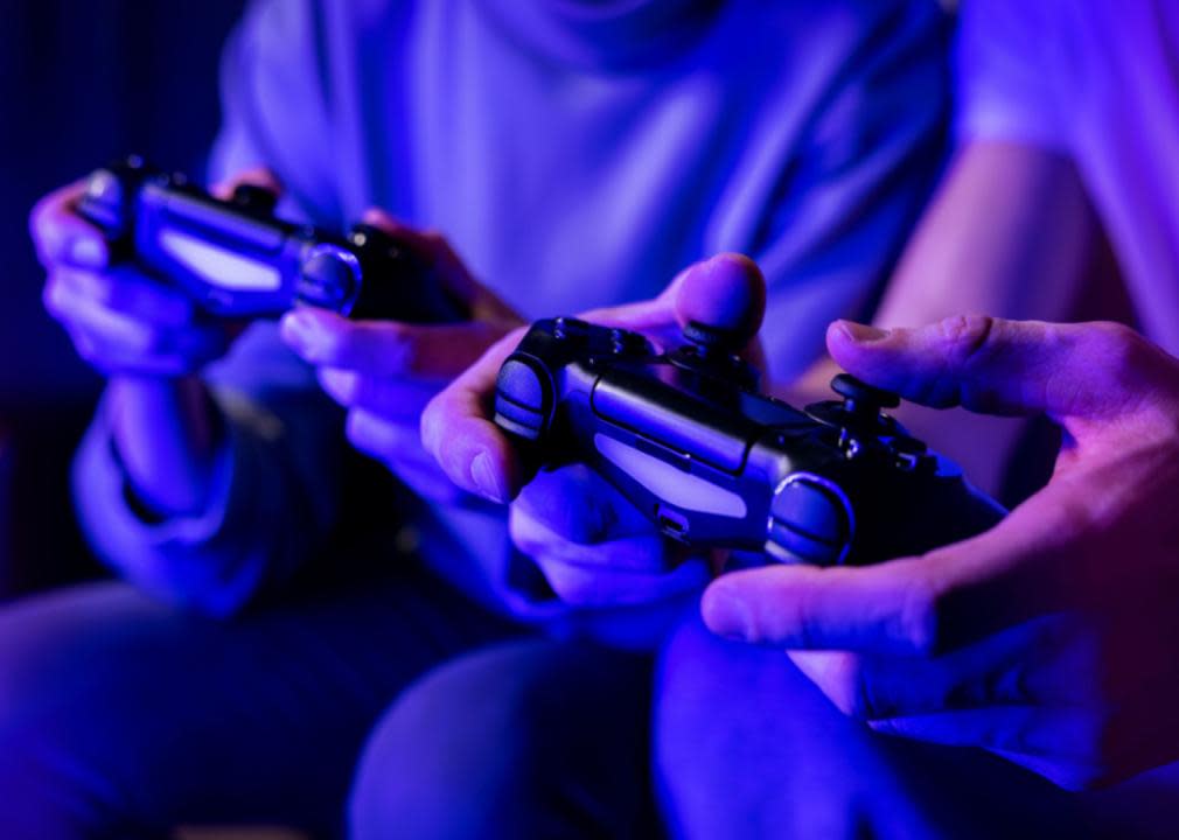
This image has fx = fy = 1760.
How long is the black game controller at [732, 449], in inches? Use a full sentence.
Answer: The longest visible dimension of the black game controller at [732, 449] is 6.1 inches.
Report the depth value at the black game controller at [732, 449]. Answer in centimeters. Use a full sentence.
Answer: Looking through the camera, the black game controller at [732, 449] is about 51.6 centimeters away.
